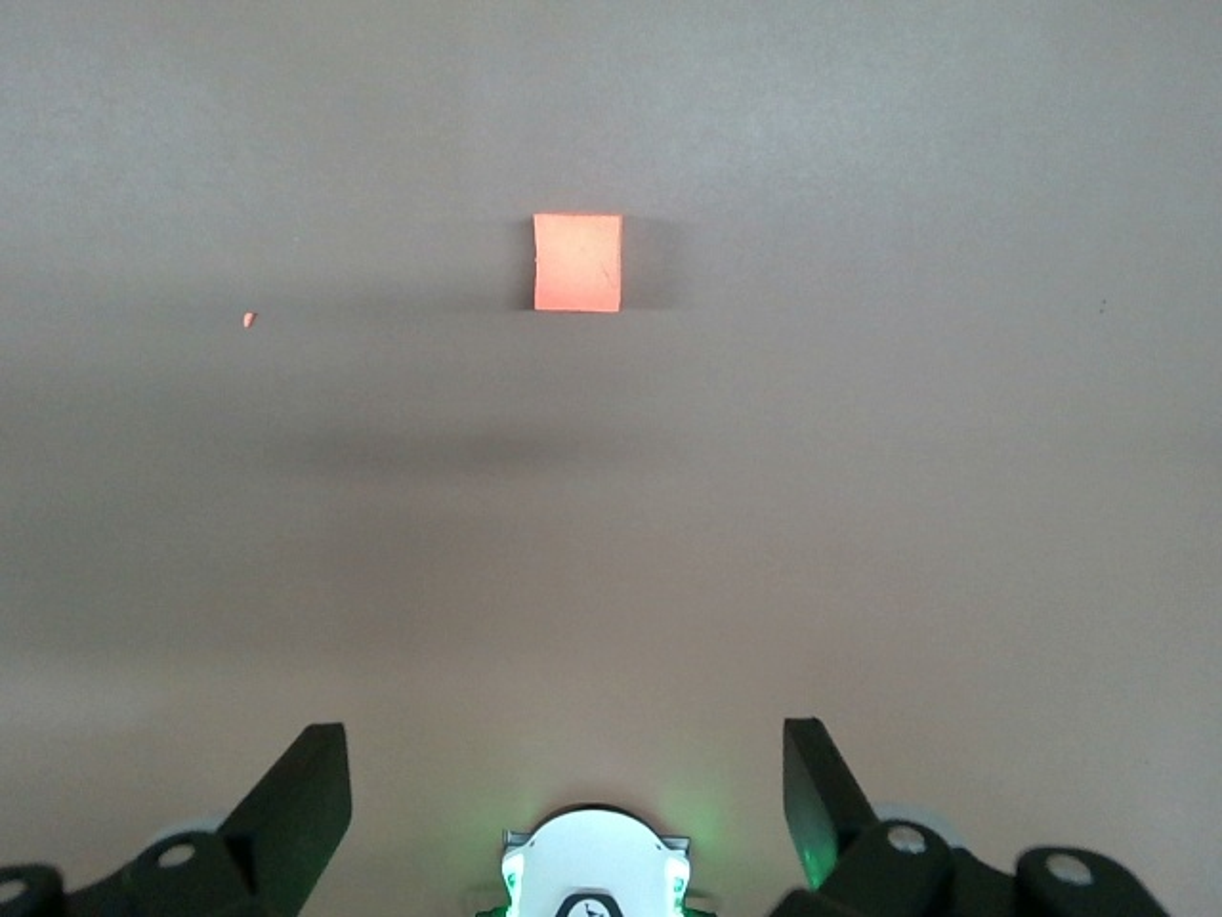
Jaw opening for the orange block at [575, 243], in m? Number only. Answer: 0.058
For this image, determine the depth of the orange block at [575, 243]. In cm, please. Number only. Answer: 51.6
